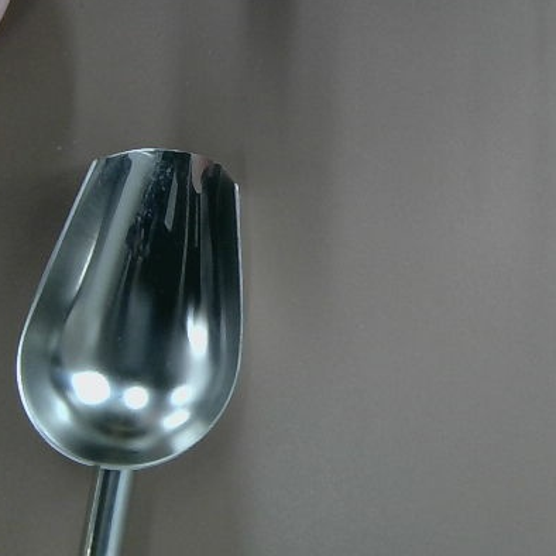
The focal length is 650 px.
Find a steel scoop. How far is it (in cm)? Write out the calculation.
Pixel: (134, 318)
Edge pixels: (29, 314), (234, 389)
Apparent size = sqrt((234 - 29)**2 + (389 - 314)**2) = 218 px
True size ~ 9.8 cm
Distance from the camera = focal length * true size / apparent size = 650 * 9.8 / 218 = 29.2 cm
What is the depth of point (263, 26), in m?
0.332
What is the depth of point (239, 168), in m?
0.333
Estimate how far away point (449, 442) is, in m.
0.342
